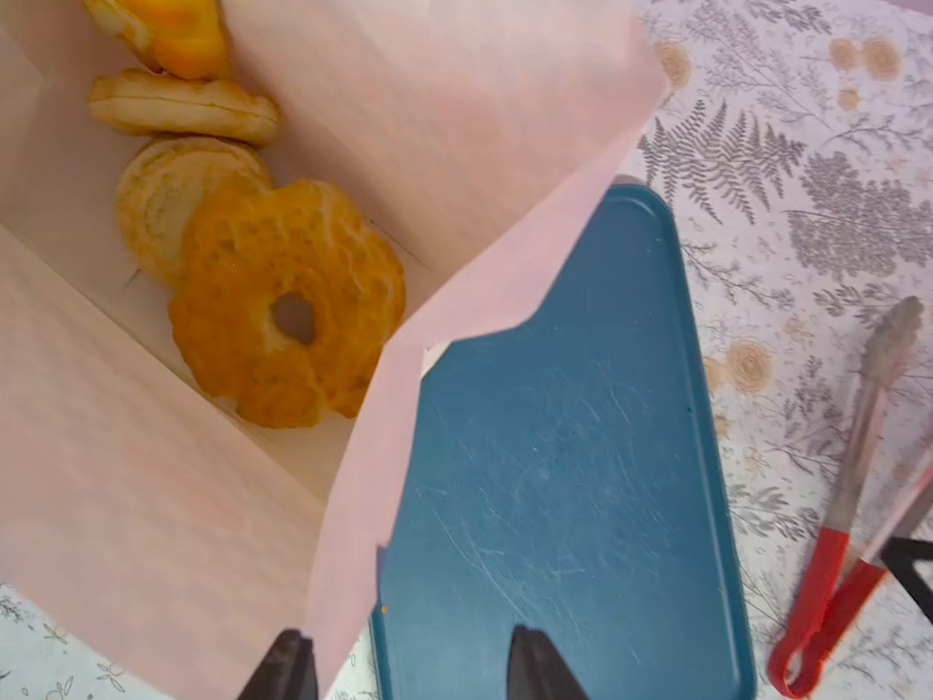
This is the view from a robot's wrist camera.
**Question:** Is the paper bag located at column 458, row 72 leftward or rightward of the gripper?
**Answer:** Right

**Question:** How far in the gripper's pointing direction does the paper bag lie beyond the fingertips? I need it in inches.
**Answer:** ~5.4 inches

